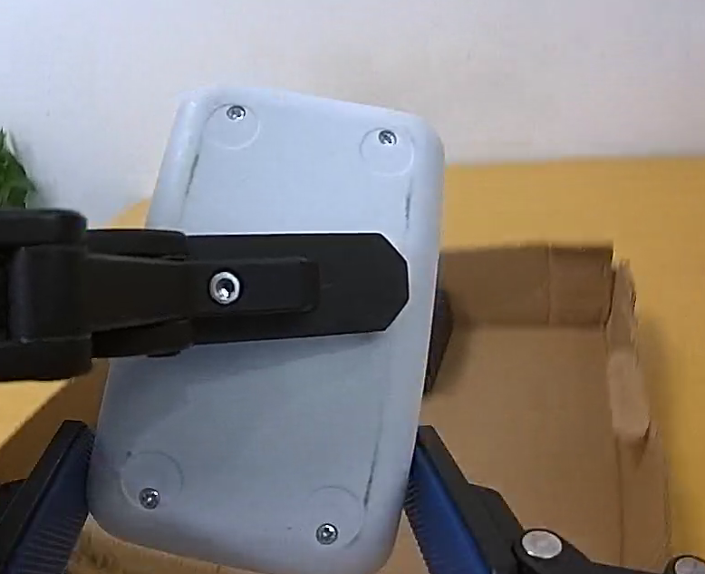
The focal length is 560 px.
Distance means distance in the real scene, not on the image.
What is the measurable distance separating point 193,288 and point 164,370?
0.030 m

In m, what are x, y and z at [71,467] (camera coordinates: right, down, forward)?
(-0.050, 0.034, 0.089)

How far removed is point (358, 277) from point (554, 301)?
1.435 feet

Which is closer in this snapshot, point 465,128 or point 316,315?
point 316,315

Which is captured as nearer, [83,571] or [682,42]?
[83,571]

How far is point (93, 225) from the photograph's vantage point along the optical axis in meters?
1.275

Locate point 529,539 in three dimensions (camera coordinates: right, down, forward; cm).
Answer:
(3.0, 3.9, 7.9)

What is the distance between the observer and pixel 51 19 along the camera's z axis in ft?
3.280

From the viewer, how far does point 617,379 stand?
1.103 ft

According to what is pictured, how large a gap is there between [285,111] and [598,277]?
427 millimetres

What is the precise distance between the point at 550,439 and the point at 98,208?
1.183 metres

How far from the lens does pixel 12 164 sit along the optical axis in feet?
3.911

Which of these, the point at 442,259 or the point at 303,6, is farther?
the point at 303,6

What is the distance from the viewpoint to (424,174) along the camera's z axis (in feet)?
0.391

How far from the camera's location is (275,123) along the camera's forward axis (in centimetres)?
11.6

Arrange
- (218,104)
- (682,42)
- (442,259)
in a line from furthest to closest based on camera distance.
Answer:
(682,42) → (442,259) → (218,104)

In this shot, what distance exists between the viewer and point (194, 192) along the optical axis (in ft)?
0.365

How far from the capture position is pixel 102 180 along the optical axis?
119.7 cm

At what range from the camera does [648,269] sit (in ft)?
1.873

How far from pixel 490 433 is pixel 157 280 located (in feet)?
1.244

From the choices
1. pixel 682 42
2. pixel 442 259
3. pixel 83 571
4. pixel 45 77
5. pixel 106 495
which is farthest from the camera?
pixel 45 77

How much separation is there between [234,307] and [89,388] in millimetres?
417

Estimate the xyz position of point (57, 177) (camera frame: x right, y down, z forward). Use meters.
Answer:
(-0.724, -0.276, 1.227)
